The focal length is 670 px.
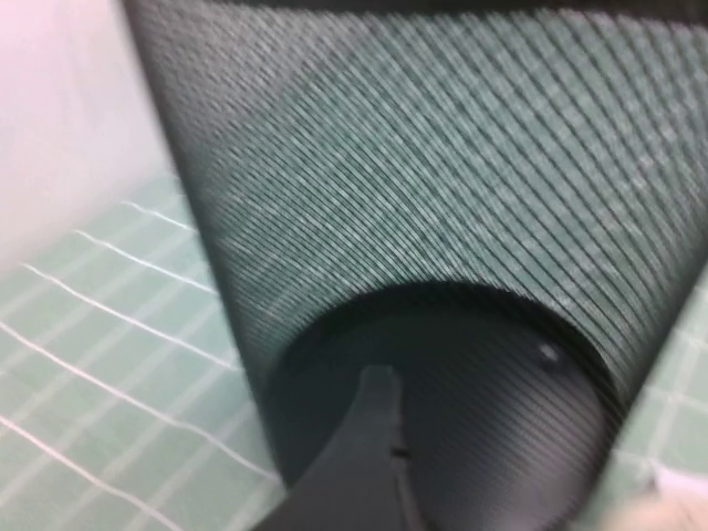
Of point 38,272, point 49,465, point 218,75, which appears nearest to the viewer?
point 218,75

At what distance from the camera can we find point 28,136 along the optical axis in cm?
48.7

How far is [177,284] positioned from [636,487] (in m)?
0.31

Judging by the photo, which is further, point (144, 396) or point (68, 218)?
point (68, 218)

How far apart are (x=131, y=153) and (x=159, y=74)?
42.5 centimetres

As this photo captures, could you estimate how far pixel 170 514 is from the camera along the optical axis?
0.04 metres

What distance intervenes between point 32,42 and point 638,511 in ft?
1.54

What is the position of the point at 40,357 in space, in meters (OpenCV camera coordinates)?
(-0.196, 0.053, 0.426)

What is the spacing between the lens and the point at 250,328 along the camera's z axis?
247 mm

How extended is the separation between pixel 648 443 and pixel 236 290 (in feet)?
0.75

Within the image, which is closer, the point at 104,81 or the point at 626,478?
the point at 626,478

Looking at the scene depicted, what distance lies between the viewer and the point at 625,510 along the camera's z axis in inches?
12.24

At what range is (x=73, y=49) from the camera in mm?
498

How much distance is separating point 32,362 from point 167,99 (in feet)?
0.99

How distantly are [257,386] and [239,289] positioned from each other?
0.193 ft

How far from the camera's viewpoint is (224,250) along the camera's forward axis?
0.22m

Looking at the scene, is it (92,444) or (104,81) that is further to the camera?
(104,81)

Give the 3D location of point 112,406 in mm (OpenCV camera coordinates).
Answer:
(-138, 77, 390)

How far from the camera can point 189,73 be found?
174 mm

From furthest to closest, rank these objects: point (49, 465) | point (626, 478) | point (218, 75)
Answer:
1. point (49, 465)
2. point (626, 478)
3. point (218, 75)

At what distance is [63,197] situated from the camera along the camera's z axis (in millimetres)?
530

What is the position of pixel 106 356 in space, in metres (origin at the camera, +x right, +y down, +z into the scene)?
(-0.152, 0.051, 0.421)

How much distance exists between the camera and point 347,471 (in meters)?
0.04
